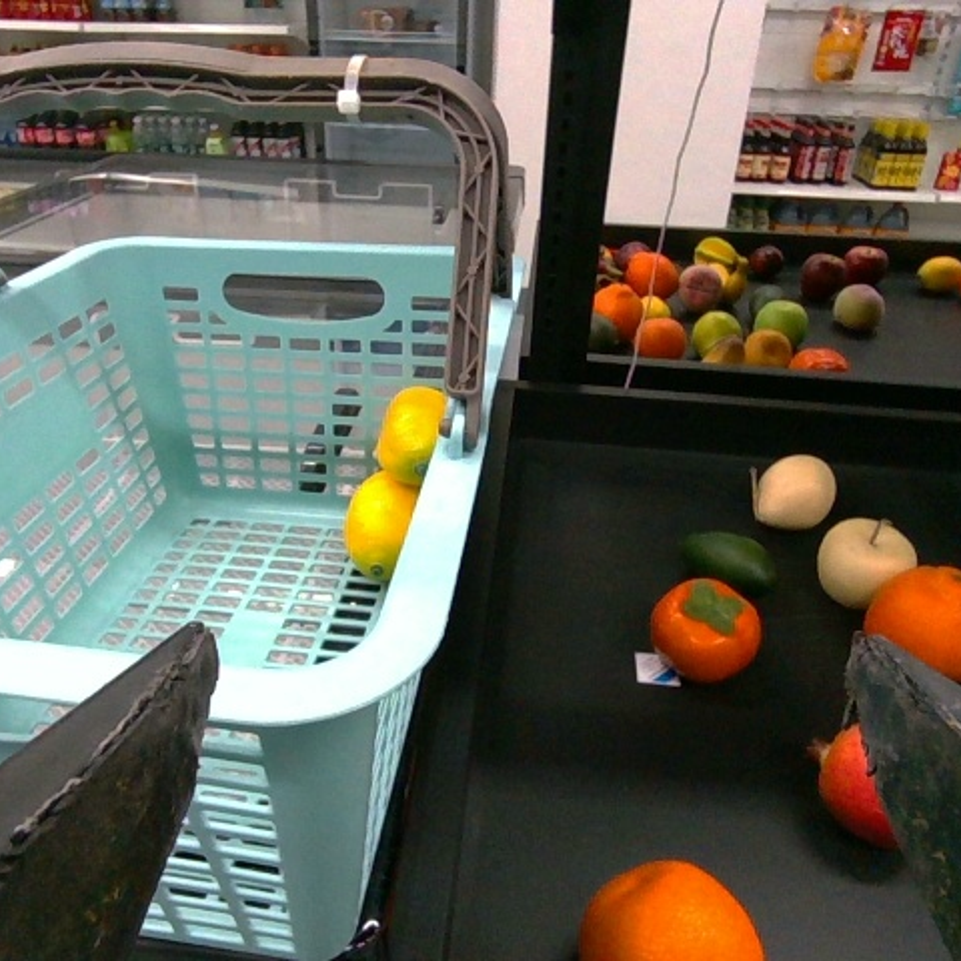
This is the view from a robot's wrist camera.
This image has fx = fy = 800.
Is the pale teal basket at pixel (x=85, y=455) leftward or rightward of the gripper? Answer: left
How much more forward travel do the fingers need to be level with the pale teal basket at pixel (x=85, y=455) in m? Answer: 0.349 m from the fingertips.
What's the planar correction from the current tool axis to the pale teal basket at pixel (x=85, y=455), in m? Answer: Go 0.234 m to the left and 0.153 m down.
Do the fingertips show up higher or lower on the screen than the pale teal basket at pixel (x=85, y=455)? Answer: In the picture, the fingertips appear lower than the pale teal basket at pixel (x=85, y=455).
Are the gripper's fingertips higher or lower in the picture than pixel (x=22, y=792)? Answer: The gripper's fingertips are higher in the picture.
